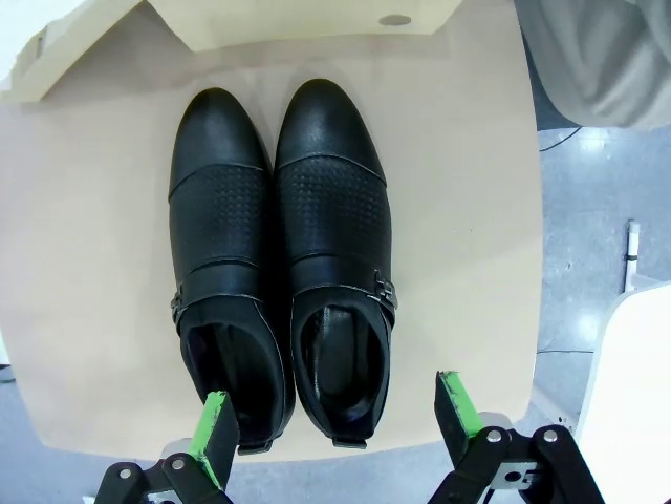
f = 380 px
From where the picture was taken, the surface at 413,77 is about 0.280m away.
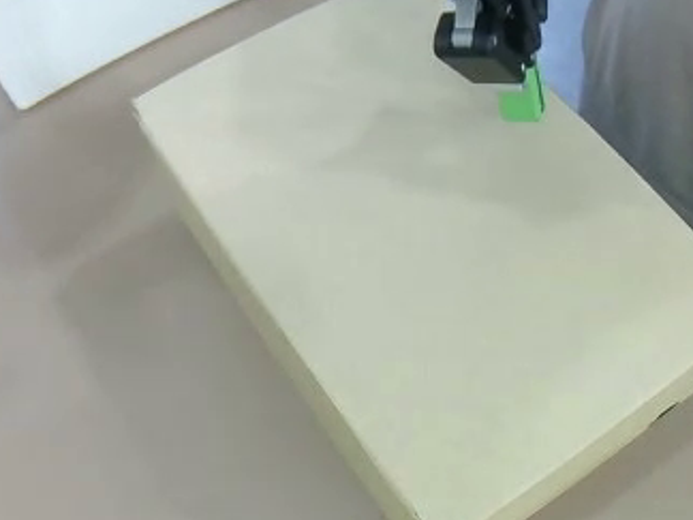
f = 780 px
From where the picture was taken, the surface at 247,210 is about 0.424m away.
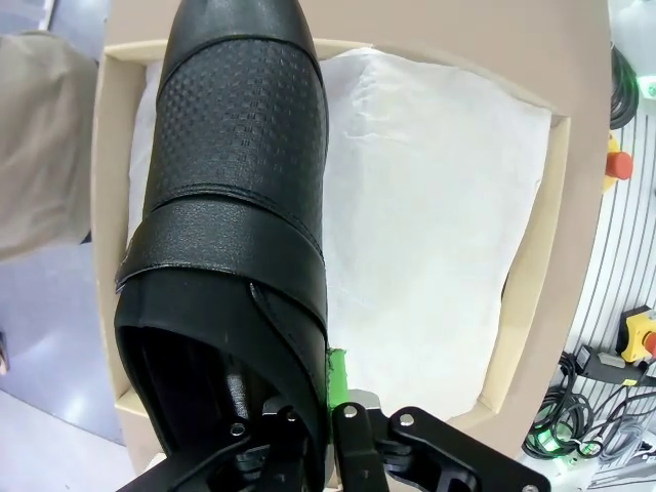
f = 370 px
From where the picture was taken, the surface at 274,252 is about 0.096m away.
